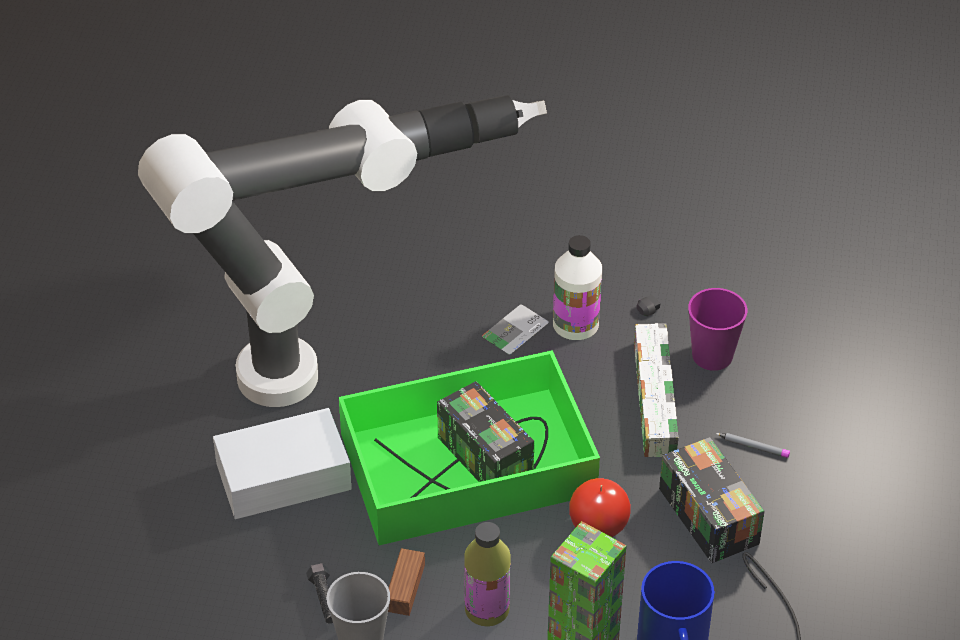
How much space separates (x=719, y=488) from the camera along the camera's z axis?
2.798m

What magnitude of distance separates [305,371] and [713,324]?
57.6 centimetres

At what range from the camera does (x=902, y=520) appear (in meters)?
2.852

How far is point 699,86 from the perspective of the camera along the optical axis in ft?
11.379

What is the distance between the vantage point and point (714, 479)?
2809mm

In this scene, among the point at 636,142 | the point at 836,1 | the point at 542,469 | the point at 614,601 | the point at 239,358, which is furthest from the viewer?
the point at 836,1

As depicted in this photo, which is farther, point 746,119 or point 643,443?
point 746,119

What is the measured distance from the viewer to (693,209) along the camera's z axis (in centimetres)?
326.8

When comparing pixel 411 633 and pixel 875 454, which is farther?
pixel 875 454

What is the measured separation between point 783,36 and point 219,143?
93.9 centimetres

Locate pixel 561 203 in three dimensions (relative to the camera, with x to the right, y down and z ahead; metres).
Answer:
(0.123, -0.176, 3.277)

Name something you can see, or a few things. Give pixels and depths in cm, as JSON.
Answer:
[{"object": "cup", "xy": [715, 326], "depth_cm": 305.6}, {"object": "bolt", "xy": [321, 585], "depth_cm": 275.4}]

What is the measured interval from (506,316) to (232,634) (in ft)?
2.151

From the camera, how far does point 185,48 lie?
3534mm

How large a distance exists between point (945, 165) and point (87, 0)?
1429 mm

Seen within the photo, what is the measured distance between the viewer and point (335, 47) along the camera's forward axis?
3.536 meters

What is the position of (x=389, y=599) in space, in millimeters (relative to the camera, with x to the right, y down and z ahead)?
(-110, 341, 2650)

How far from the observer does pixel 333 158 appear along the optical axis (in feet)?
9.251
